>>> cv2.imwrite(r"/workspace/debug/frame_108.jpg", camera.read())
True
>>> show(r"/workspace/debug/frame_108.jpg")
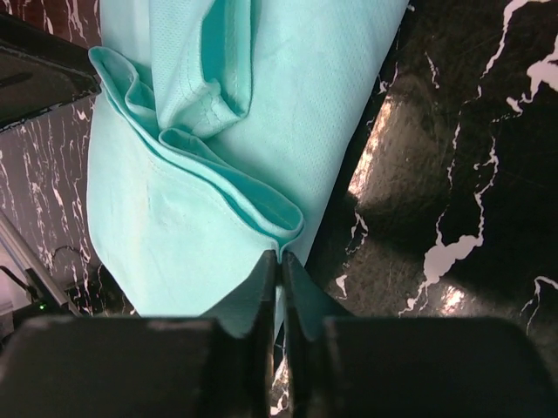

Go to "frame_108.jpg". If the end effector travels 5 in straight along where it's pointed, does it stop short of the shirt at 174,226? No
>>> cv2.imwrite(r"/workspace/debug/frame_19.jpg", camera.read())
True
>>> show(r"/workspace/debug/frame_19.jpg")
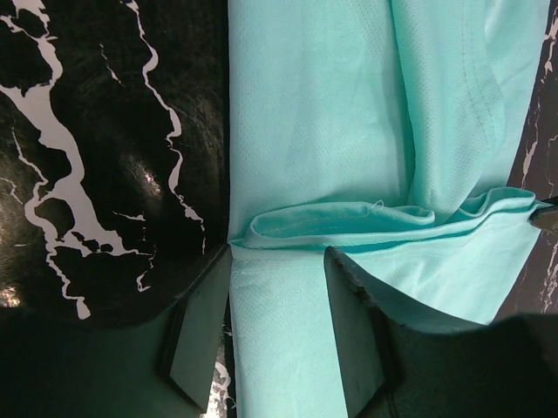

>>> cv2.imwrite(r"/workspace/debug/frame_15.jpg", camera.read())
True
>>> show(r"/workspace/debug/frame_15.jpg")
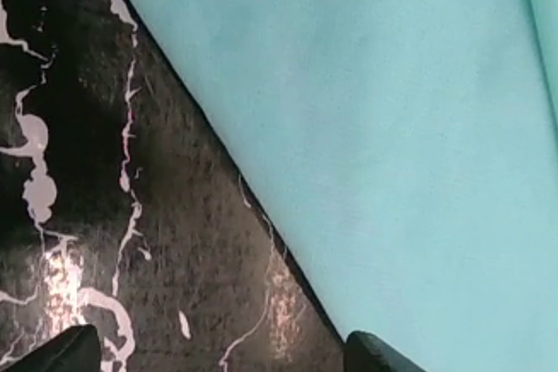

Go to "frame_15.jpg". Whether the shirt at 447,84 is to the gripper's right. Yes
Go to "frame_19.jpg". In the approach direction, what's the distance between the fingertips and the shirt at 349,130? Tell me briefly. Close to 2.0 in.
